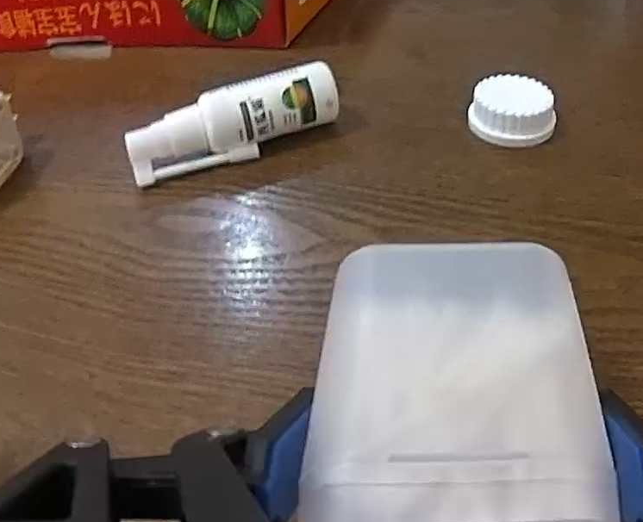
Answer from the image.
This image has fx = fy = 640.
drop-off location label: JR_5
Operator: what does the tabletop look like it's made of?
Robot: brown wood
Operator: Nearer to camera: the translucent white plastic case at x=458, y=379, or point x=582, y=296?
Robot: The translucent white plastic case at x=458, y=379
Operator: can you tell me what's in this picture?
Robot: a brown wood-grain surface with a small white spray bottle, a ridged white cap, part of a red box with printed writing, and a cloudy white plastic container down by the black and blue gripper.
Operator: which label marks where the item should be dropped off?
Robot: it should go to the location labeled JR_5.
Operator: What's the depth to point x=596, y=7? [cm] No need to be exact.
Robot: About 39cm
